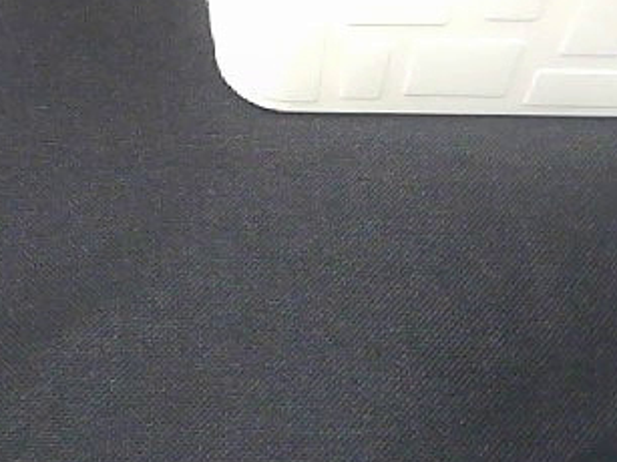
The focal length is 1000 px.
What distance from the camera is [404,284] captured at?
38.0cm

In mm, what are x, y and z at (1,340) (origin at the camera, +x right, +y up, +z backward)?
(-111, -40, -360)

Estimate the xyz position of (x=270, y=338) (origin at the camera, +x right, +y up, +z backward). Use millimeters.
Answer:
(-14, -39, -365)

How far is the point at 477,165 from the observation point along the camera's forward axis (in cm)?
41.1

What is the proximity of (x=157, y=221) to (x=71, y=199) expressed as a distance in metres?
0.036

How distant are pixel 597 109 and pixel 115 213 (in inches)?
7.82

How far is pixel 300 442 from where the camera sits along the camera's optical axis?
0.345 meters

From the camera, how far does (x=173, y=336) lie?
14.33 inches

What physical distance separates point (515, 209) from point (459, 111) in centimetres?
4.8

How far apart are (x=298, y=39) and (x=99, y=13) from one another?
0.123 meters

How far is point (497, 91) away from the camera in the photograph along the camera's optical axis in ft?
1.320

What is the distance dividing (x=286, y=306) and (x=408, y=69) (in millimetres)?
102

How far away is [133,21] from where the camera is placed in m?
0.446

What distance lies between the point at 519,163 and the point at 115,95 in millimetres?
170

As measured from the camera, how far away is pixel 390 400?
1.165 feet

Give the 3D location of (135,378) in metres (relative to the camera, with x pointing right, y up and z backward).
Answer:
(-0.061, -0.052, -0.354)

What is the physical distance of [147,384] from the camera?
35.4 cm

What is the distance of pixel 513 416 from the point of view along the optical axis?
354mm
